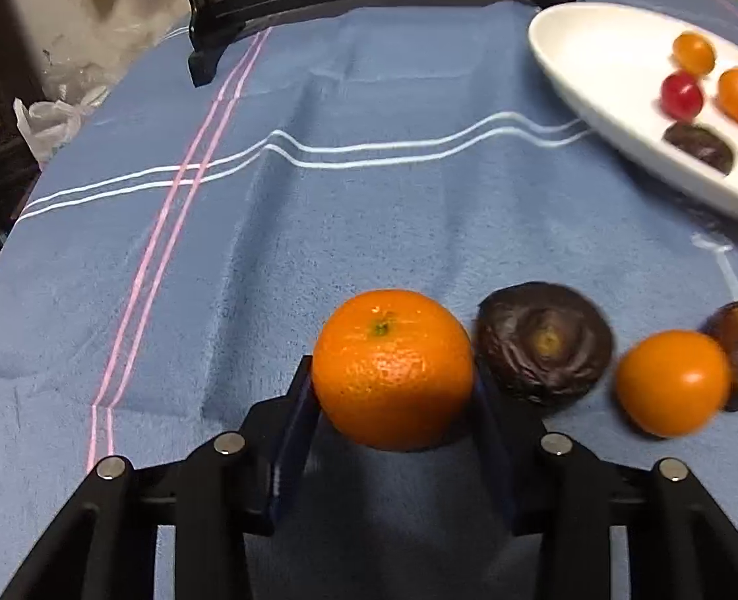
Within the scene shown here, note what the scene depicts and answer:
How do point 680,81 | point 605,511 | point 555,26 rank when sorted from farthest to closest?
1. point 555,26
2. point 680,81
3. point 605,511

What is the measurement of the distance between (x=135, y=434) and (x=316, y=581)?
3.27 inches

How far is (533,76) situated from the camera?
210mm

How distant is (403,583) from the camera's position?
0.098 m

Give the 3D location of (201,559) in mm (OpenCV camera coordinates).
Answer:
(-27, 42, 51)

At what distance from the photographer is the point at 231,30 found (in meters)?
0.325

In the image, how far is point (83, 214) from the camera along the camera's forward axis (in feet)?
0.689

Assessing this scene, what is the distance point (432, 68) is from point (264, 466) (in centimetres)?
26.1

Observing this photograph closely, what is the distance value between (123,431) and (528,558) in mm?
148

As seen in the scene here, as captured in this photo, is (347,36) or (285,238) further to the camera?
(347,36)

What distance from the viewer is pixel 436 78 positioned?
233 millimetres

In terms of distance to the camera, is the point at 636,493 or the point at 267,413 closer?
the point at 636,493

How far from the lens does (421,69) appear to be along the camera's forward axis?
0.796ft

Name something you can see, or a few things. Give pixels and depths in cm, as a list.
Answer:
- dark wrinkled fruit [544,341]: 11.3 cm
- large orange [392,369]: 9.6 cm

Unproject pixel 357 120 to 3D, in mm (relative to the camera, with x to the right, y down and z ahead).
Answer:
(-7, -102, 215)

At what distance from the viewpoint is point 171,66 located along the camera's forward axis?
0.323 meters

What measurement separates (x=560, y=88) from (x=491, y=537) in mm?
197

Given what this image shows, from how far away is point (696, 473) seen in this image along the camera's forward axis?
96 mm
